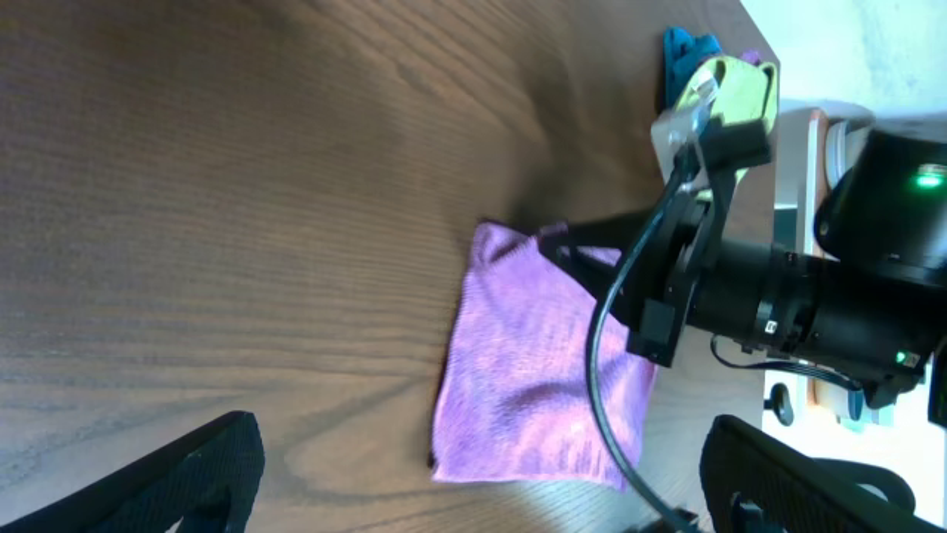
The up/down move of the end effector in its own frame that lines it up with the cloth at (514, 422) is 19.7 cm down.
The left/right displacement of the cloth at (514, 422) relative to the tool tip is 2.9 cm right.
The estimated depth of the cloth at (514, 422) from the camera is 36.9 cm.
